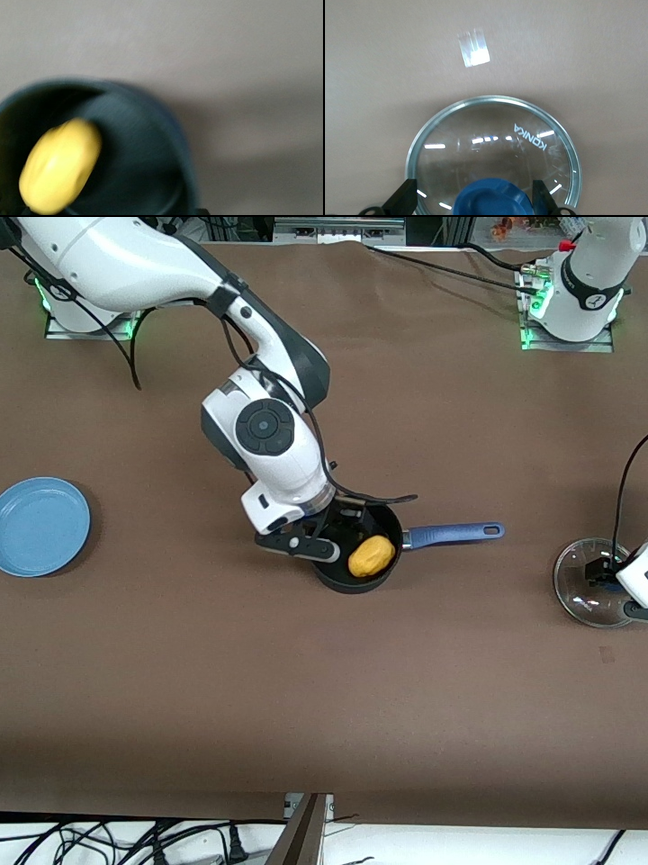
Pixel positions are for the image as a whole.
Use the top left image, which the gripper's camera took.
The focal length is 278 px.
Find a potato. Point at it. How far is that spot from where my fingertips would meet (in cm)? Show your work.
Where the fingertips would meet: at (114, 214), depth ≈ 16.4 cm
Potato: at (60, 165), depth ≈ 20.5 cm
Forward = object depth − fingertip depth = 20.5 − 16.4 = 4.1 cm
Right of the fingertips ≈ -4.3 cm
Down from the fingertips ≈ -2.1 cm
Straight-line distance = √(forward² + right² + down²) = √(4.1² + (-4.3)² + (-2.1)²) = 6.3 cm
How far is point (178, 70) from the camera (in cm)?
24.7
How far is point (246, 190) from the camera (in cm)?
25.0
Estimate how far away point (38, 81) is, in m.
0.28
